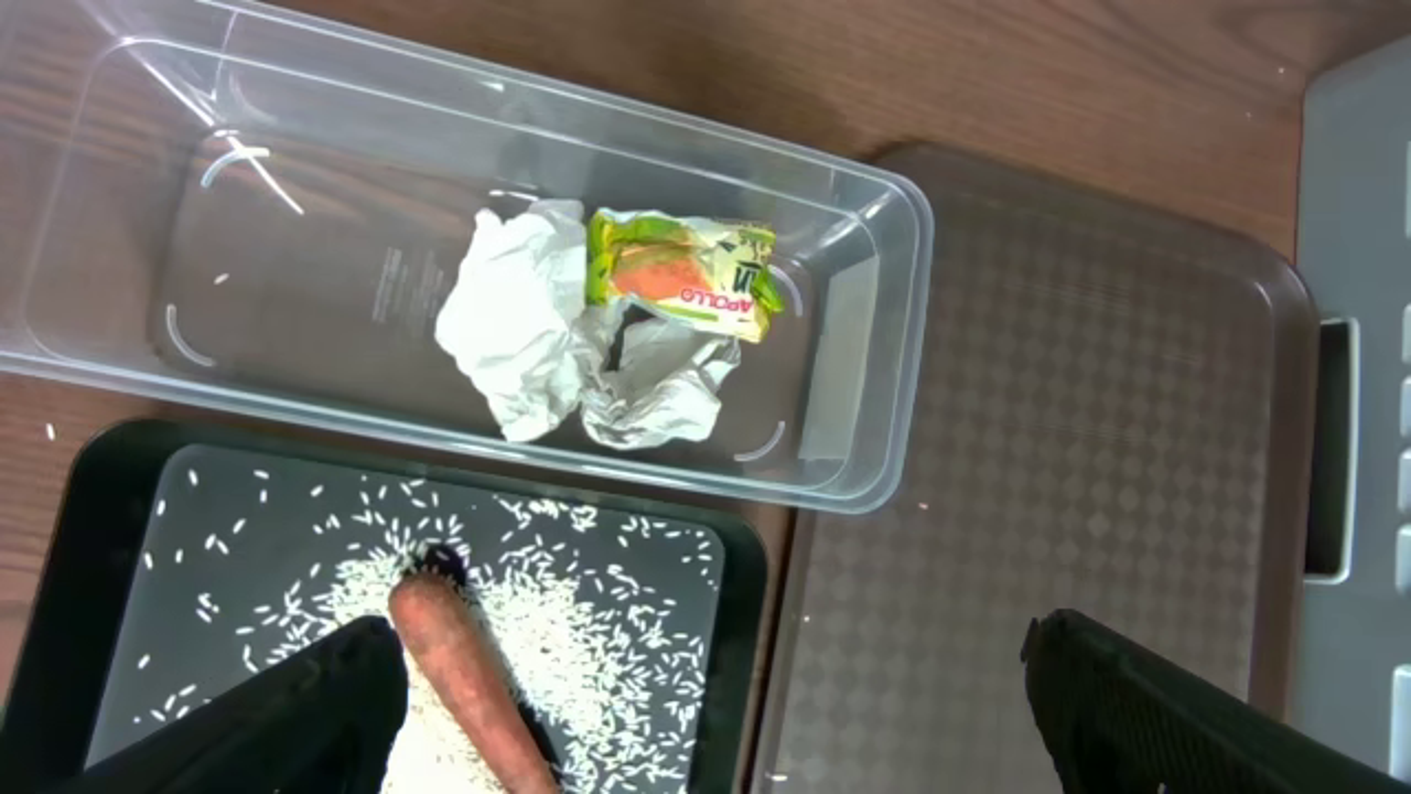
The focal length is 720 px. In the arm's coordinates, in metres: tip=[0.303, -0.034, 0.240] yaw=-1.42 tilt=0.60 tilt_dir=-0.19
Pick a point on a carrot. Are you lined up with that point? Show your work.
Carrot: pixel (433, 620)
Spot straight below the gripper: (587, 525)
Error right in the picture ≈ -0.063 m
Error up in the picture ≈ -0.036 m
Picture right, in the arm's axes = (cos(yaw), sin(yaw)) = (cos(-1.42), sin(-1.42)) = (0.150, -0.989)
Picture up, in the arm's axes = (-sin(yaw), cos(yaw)) = (0.989, 0.150)
Move = error right × picture right + error up × picture up = -0.063 × (0.150, -0.989) + (-0.036) × (0.989, 0.150) = (-0.045, 0.057) m
Goal = tip + move = (0.303, -0.034) + (-0.045, 0.057) = (0.258, 0.023) m
Distance to move = √((-0.045)² + 0.057²) = 0.073 m
Lined up (within 0.02 m)? 0.073 ≥ 0.02, so no
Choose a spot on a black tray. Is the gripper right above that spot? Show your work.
Black tray: pixel (67, 669)
Spot straight below the gripper: (587, 525)
Error right in the picture ≈ -0.201 m
Error up in the picture ≈ -0.054 m
Picture right, in the arm's axes = (cos(yaw), sin(yaw)) = (cos(-1.42), sin(-1.42)) = (0.150, -0.989)
Picture up, in the arm's axes = (-sin(yaw), cos(yaw)) = (0.989, 0.150)
Move = error right × picture right + error up × picture up = -0.201 × (0.150, -0.989) + (-0.054) × (0.989, 0.150) = (-0.084, 0.191) m
Goal = tip + move = (0.303, -0.034) + (-0.084, 0.191) = (0.219, 0.157) m
Distance to move = √((-0.084)² + 0.191²) = 0.209 m
Lined up (within 0.02 m)? 0.209 ≥ 0.02, so no
